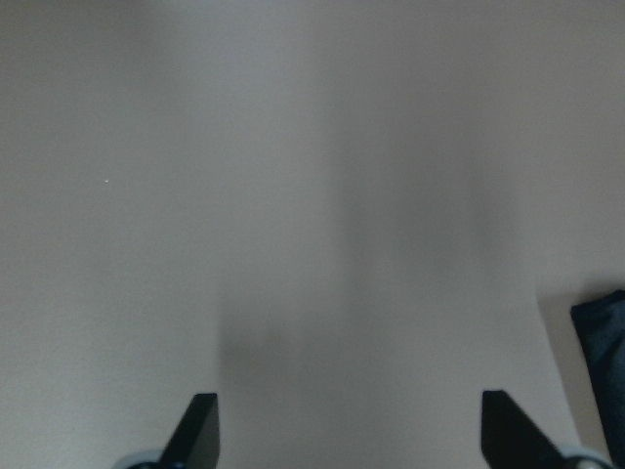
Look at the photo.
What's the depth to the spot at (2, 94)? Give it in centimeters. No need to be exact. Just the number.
25

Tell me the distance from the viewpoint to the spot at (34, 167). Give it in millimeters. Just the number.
244

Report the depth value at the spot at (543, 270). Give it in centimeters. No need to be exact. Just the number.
27

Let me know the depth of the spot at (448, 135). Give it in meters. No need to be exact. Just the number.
0.29

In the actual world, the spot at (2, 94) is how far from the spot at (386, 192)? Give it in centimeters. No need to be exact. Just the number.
22

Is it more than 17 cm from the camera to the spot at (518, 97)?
yes

